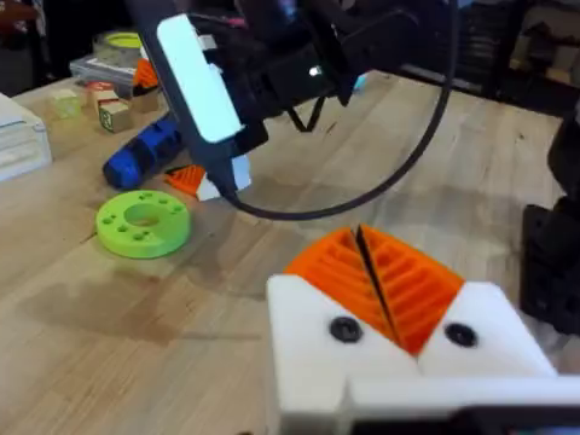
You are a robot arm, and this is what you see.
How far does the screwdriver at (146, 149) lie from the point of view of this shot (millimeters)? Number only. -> 484
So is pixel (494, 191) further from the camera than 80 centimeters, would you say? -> No
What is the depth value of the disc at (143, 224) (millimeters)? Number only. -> 424
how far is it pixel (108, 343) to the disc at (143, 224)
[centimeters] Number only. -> 13.8
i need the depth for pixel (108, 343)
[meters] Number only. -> 0.318
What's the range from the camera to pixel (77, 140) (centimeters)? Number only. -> 54.4
